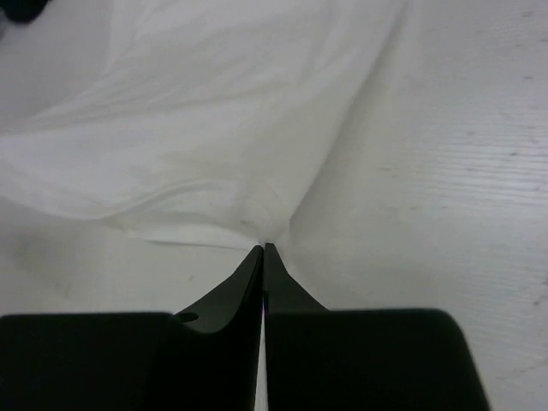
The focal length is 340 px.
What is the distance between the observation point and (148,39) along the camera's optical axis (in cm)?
35.1

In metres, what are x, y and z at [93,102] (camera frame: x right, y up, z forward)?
(-0.210, 0.123, 0.385)

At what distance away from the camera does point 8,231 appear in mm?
450

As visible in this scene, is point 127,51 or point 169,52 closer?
point 169,52

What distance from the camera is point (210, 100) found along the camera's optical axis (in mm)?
308

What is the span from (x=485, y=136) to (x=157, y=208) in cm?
27.6

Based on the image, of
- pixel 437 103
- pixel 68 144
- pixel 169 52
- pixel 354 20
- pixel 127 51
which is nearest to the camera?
pixel 437 103

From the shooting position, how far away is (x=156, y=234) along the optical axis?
32.7 centimetres

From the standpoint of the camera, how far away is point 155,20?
1.143ft

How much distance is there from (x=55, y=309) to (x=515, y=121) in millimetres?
481

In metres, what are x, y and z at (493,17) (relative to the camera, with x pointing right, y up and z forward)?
(0.138, 0.121, 0.211)

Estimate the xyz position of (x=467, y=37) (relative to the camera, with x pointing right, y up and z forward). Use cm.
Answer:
(12.5, 11.2, 21.7)

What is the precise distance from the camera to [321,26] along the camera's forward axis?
10.37 inches

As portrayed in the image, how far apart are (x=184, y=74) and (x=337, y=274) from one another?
0.773ft

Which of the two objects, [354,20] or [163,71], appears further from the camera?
[163,71]

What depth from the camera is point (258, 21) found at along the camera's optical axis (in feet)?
0.953

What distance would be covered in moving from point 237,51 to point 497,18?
0.644ft

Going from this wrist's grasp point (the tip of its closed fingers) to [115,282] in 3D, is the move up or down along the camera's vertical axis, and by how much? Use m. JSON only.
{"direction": "down", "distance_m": 0.059}

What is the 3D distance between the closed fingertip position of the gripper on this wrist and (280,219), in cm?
12.0

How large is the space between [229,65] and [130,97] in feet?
0.415

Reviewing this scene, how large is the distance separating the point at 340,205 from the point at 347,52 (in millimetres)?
115

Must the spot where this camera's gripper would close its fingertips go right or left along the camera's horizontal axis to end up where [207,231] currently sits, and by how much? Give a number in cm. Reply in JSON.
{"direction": "left", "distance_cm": 5.5}

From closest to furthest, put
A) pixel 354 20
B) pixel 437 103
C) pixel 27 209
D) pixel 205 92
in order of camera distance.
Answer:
pixel 437 103, pixel 354 20, pixel 205 92, pixel 27 209

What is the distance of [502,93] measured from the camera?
0.206 metres

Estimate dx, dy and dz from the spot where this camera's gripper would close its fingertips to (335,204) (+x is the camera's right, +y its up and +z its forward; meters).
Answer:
(0.049, 0.022, 0.100)

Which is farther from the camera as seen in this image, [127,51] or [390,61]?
[127,51]

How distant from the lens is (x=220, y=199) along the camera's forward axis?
0.967 ft
